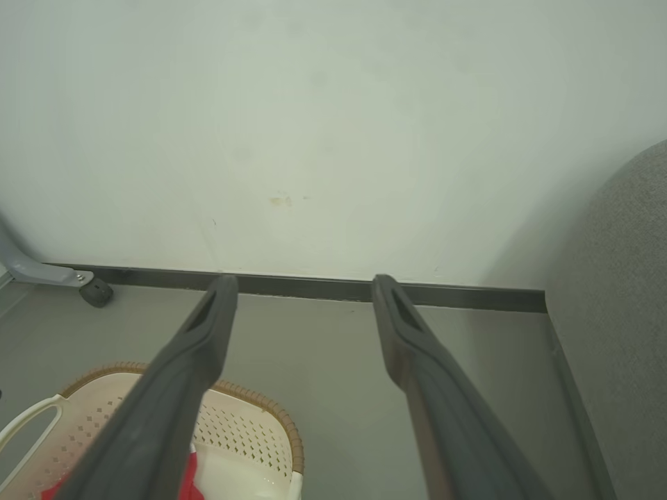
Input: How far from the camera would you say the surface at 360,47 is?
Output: 36.9 centimetres.
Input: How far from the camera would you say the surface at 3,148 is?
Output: 53.8 centimetres.
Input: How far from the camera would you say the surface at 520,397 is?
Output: 43.6 centimetres.
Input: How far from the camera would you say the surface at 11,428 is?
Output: 29.5 centimetres.
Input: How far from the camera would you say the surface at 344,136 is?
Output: 42.9 centimetres.
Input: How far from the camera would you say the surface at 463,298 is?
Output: 54.8 centimetres.
